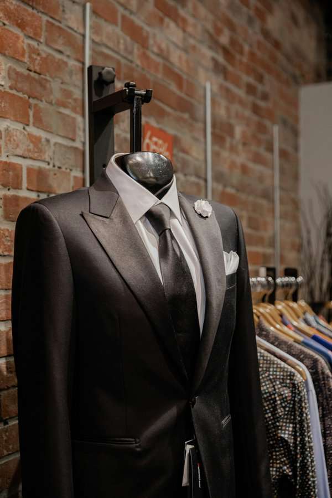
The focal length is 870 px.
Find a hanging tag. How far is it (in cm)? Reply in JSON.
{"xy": [186, 462], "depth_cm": 160.5}
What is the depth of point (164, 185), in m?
1.710
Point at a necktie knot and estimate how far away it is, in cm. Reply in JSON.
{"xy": [159, 217], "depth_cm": 165.5}
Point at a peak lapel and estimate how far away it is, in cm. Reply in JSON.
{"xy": [131, 260], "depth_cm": 158.3}
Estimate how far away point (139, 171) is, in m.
1.678
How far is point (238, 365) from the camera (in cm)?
177.4
